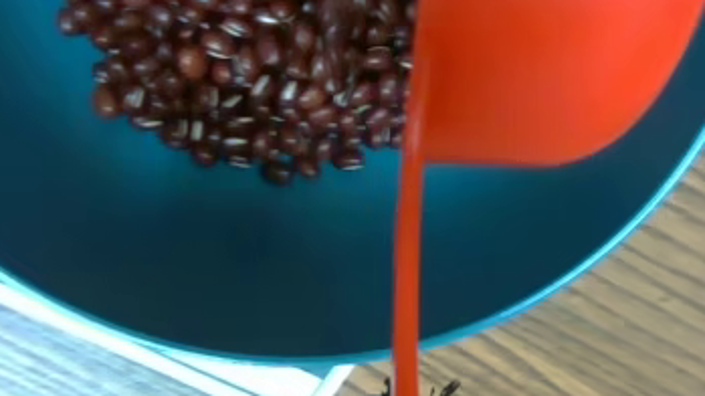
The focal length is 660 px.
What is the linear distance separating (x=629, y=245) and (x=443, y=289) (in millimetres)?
132

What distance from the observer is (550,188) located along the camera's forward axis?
0.140 meters

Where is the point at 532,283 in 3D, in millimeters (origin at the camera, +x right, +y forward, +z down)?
(35, 124, 17)

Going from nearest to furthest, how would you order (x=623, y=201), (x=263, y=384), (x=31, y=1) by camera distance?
(x=623, y=201) → (x=31, y=1) → (x=263, y=384)

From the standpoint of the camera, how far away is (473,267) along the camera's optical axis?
0.445 feet

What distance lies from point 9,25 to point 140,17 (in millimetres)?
26

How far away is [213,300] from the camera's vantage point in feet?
0.438

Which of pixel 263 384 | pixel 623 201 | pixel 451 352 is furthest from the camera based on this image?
pixel 451 352

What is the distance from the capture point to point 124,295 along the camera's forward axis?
0.126 meters

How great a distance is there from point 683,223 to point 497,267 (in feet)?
0.455

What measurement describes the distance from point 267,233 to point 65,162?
0.045m

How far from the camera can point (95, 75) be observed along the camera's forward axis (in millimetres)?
158

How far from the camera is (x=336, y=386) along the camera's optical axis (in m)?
0.223

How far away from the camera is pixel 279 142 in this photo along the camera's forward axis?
0.551 ft

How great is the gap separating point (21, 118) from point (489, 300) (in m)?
0.101

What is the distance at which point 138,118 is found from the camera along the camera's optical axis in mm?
159

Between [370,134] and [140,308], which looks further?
[370,134]

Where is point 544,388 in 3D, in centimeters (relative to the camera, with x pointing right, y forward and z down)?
(7.5, 24.8, 7.4)

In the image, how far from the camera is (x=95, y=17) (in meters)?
0.153

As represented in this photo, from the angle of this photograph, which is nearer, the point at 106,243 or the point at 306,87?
the point at 106,243

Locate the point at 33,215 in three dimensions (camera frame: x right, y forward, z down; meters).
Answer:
(-0.058, 0.127, 0.003)

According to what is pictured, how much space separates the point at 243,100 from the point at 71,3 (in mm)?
43

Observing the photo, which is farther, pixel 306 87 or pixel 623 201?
pixel 306 87
